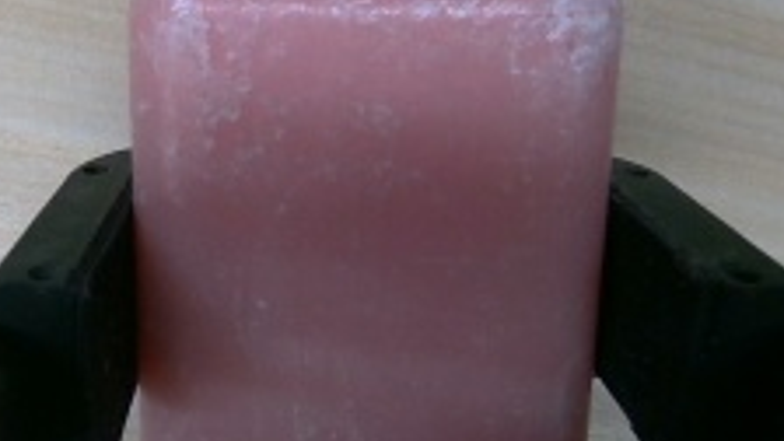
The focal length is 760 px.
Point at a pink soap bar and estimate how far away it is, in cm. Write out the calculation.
Location: (372, 85)
Opposite edges: (141, 264), (600, 264)
Apparent size = 600 − 141 = 459 px
Real size ≈ 4.4 cm
Distance = focal length × real size / apparent size = 760 × 4.4 / 459 = 7.3 cm
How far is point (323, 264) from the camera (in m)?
0.070
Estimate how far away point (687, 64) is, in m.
0.118
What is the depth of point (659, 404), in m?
0.074
